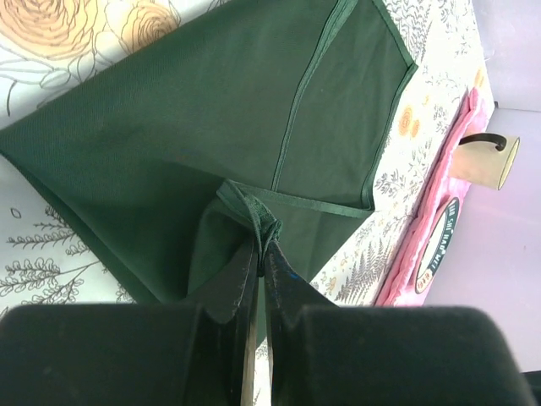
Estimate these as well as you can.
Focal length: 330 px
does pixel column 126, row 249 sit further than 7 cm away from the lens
Yes.
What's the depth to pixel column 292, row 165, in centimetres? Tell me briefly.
Depth: 24.1 cm.
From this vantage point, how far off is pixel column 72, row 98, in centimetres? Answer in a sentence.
I'd estimate 11.8 cm.
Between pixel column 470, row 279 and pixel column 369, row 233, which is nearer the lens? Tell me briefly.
Pixel column 369, row 233, by the look of it.
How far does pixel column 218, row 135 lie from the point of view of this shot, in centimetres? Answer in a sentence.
I'd say 17.9 cm.
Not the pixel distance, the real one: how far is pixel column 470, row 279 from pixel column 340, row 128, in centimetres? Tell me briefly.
70.1 cm
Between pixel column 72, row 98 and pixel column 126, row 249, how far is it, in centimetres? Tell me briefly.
Just about 7.2 cm.
